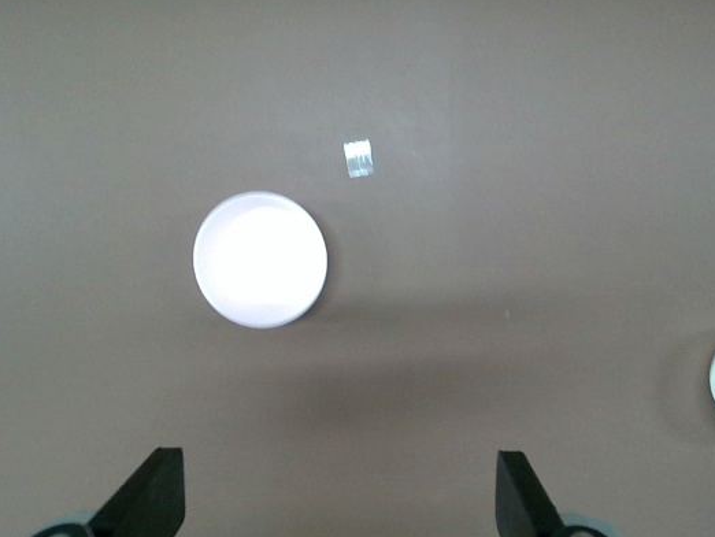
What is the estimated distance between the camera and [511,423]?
53.1 cm

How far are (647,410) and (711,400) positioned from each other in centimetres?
6.6

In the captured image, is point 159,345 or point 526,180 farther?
point 159,345

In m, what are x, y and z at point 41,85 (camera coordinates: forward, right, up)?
(0.510, -0.301, 0.174)

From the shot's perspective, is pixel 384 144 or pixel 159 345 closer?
pixel 384 144

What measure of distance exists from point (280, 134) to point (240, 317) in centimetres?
17.8

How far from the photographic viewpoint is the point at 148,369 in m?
0.540

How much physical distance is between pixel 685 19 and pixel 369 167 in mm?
327

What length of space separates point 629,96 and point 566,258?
0.163m

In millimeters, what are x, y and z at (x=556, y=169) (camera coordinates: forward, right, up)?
(500, 191, 95)

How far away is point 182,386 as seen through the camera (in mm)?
541

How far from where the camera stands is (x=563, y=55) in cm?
48.7

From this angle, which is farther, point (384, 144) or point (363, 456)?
point (363, 456)

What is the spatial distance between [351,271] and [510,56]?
0.831 ft

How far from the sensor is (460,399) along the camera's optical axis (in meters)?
0.531

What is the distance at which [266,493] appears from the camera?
551mm

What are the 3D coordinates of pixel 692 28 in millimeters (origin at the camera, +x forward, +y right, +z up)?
(479, 314, 225)

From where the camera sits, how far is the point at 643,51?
0.484m

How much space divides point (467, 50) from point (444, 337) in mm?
276

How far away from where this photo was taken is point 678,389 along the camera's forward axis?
20.50 inches

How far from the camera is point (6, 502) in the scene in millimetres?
563
